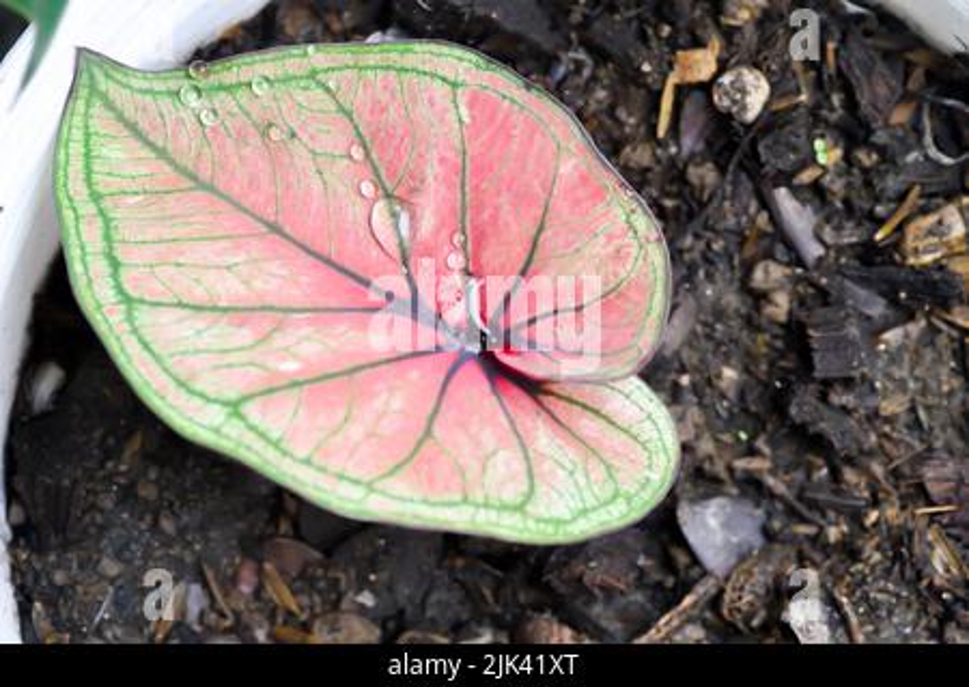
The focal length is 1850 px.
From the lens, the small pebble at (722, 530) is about 39.3 centimetres away.
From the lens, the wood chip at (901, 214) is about 40.6 centimetres away.
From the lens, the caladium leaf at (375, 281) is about 34.5 centimetres away.
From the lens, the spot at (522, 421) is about 34.3 centimetres away.
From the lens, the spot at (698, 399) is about 39.9 centimetres away.
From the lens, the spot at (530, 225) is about 35.1 centimetres away.
